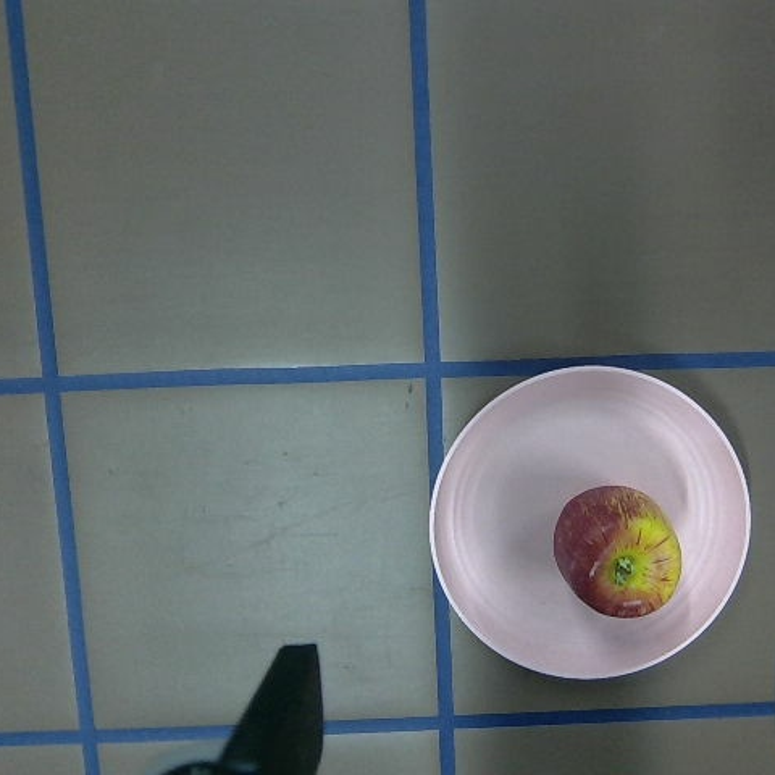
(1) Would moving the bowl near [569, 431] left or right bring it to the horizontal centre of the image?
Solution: left
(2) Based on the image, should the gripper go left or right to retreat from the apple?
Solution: left
